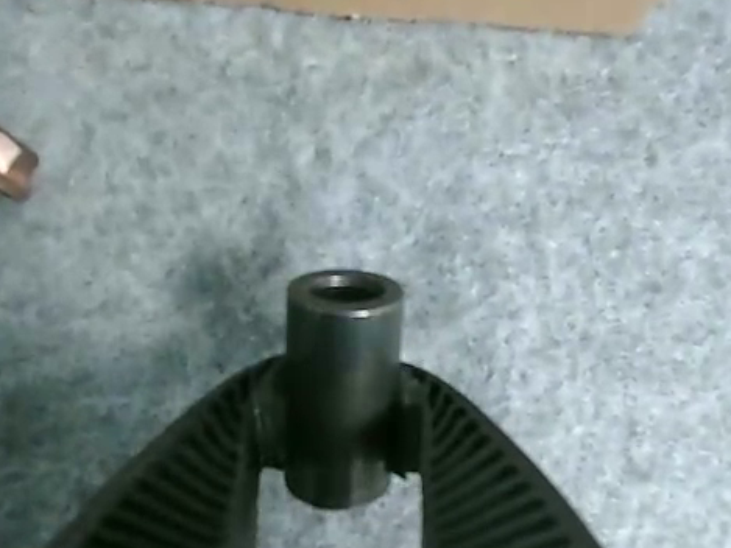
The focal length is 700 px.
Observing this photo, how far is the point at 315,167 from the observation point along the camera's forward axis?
15.2 cm

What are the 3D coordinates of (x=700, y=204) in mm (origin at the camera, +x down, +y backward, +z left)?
(-16, -156, -75)

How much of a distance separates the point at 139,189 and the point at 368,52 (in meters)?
0.059

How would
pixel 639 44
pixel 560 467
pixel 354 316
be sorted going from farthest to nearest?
pixel 639 44, pixel 560 467, pixel 354 316

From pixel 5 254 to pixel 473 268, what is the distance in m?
0.096

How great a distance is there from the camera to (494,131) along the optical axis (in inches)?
6.16

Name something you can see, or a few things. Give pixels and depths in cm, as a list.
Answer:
- dark sleeve (339, 340): 10.5 cm

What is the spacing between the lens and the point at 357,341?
0.105 m

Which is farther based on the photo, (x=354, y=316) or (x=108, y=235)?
(x=108, y=235)

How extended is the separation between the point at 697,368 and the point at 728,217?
35 mm

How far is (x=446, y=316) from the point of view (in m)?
0.148

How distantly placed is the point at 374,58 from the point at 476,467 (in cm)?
9.8

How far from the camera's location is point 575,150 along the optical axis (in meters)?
0.157

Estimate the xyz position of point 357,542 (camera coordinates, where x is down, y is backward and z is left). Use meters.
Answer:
(0.052, -0.138, 0.001)

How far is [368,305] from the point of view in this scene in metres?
0.106

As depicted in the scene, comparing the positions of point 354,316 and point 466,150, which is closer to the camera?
point 354,316

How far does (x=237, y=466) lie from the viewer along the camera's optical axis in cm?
9.8

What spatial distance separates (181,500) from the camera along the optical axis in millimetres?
90
